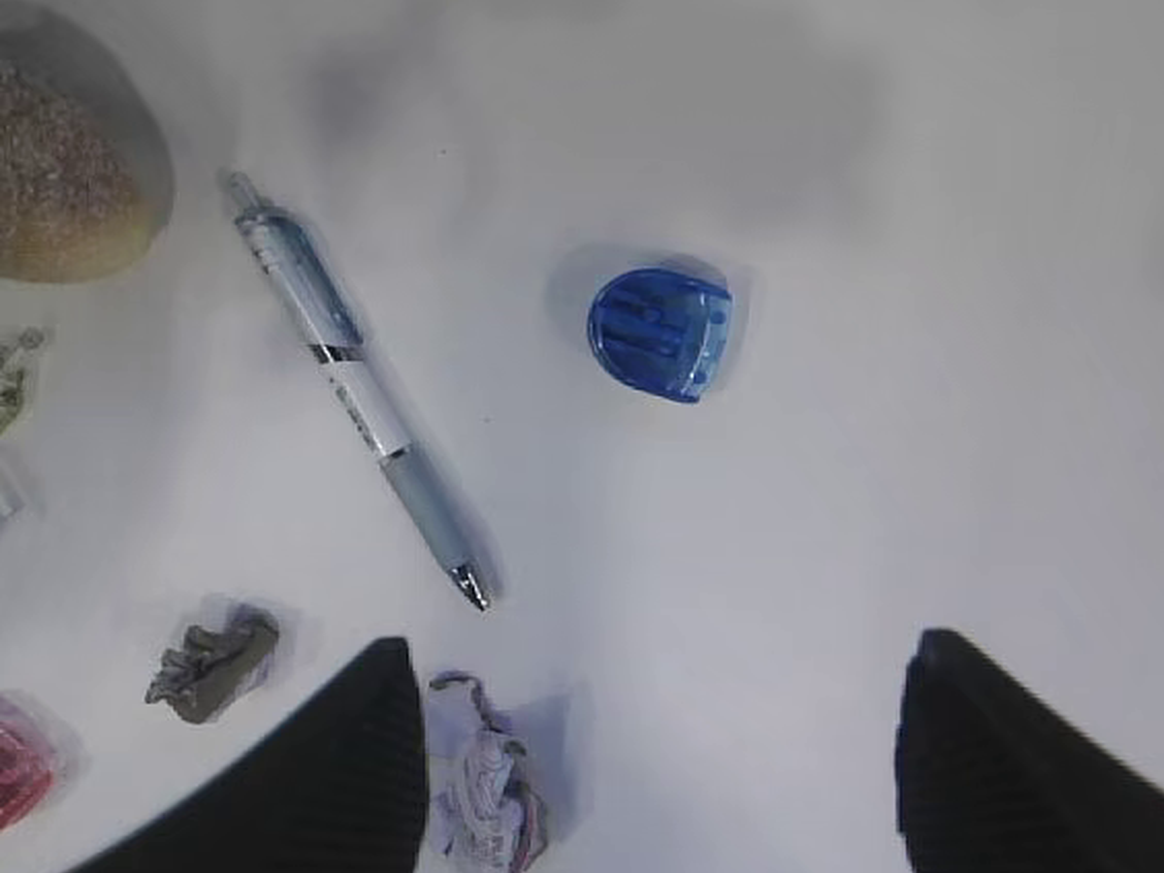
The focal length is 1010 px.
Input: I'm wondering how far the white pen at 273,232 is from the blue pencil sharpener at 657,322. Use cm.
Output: 11.8 cm
